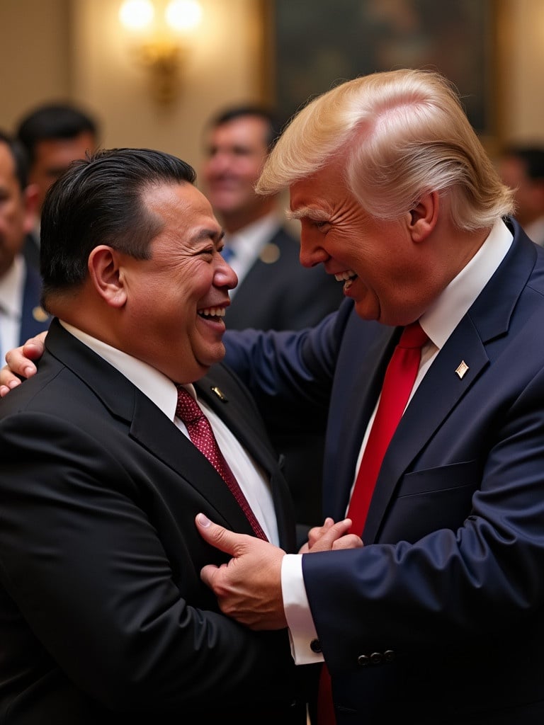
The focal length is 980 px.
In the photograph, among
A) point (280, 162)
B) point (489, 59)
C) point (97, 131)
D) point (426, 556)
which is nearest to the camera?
point (426, 556)

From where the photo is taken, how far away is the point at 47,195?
2.14m

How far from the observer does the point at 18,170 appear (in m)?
3.89

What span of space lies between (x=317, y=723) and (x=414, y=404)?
2.70 feet

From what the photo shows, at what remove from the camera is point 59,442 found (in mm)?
1858

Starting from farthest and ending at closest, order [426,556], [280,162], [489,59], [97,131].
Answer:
[489,59] > [97,131] > [280,162] > [426,556]

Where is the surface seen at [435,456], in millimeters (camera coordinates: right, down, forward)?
(344, 197, 2064)

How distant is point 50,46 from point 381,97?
591 cm

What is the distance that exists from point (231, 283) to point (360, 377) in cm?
47

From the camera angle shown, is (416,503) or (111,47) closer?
(416,503)

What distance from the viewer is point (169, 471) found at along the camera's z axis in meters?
2.02

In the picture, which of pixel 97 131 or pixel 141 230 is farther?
pixel 97 131

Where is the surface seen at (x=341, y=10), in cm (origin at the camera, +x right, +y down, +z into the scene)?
(51, -260, 725)

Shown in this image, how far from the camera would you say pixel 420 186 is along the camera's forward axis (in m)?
2.14

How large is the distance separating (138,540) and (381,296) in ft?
2.63

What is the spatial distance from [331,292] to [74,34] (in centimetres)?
434

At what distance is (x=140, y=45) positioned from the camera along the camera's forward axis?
715cm

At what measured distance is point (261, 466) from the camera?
238cm

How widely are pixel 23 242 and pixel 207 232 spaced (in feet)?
7.09

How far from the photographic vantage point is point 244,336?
3010 mm

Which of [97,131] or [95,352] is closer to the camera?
[95,352]

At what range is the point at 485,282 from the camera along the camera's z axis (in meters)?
2.19

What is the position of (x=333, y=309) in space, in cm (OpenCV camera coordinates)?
(25, -21, 393)
